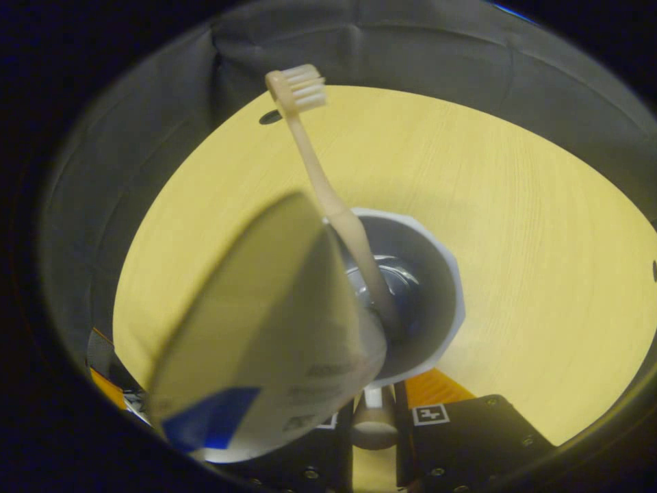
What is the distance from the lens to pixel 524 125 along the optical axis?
228 millimetres

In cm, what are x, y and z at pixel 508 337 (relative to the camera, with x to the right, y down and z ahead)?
(15.3, 9.2, 12.9)

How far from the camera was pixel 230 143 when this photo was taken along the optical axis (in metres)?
0.306

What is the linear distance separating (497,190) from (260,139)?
32.8cm

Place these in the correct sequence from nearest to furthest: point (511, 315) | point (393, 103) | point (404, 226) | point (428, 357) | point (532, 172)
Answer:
point (428, 357) → point (404, 226) → point (511, 315) → point (532, 172) → point (393, 103)

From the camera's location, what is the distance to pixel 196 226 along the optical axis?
25.3cm

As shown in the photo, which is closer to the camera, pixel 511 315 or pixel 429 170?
pixel 511 315

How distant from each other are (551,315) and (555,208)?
14.9cm

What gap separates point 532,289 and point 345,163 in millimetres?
250

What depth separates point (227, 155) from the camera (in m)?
0.293

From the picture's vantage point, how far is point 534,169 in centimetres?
17.7

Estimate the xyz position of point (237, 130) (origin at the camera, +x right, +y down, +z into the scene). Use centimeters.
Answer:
(-17.3, -23.1, 31.9)

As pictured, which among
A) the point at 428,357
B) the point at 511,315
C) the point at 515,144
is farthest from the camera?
the point at 515,144

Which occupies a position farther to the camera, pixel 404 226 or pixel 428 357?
pixel 404 226

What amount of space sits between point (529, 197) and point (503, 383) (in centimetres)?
23.0

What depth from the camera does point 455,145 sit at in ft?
0.706

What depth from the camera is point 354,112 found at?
0.273m

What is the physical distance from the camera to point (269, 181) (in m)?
0.247

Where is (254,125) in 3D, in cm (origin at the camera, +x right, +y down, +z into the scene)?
(-13.9, -23.2, 31.1)

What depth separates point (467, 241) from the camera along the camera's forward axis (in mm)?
172

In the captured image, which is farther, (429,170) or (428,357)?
(429,170)

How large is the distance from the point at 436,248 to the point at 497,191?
18.7 centimetres

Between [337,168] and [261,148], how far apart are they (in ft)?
0.423
